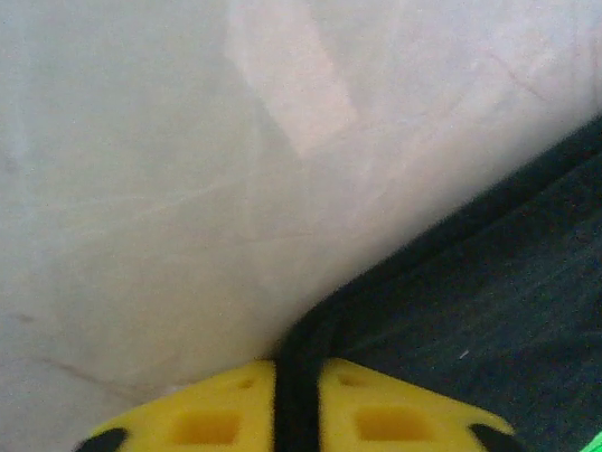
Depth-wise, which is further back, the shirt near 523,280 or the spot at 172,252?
shirt near 523,280
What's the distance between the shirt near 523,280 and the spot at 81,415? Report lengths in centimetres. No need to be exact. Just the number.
10
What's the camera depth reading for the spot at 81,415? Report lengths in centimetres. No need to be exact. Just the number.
8
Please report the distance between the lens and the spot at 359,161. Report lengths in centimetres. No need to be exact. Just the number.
7
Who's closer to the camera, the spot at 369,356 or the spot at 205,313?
spot at 205,313
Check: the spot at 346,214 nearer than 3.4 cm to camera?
Nope
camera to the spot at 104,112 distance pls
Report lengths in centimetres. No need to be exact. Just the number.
5
